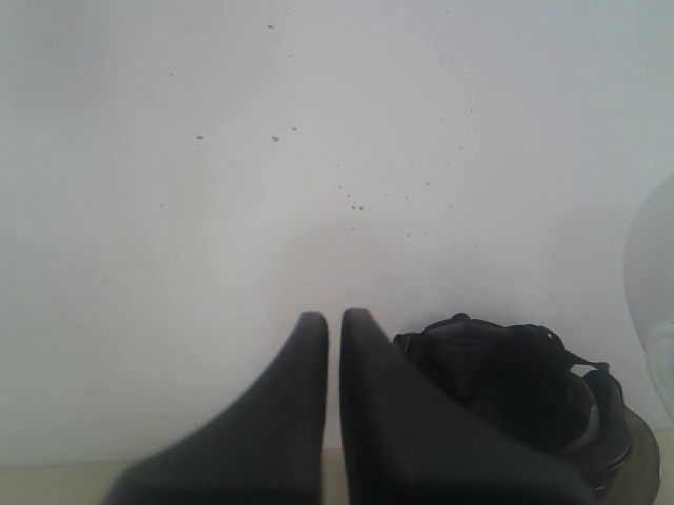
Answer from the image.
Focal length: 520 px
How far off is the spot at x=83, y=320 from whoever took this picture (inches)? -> 26.0
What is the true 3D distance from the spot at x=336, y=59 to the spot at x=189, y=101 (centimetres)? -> 19.6
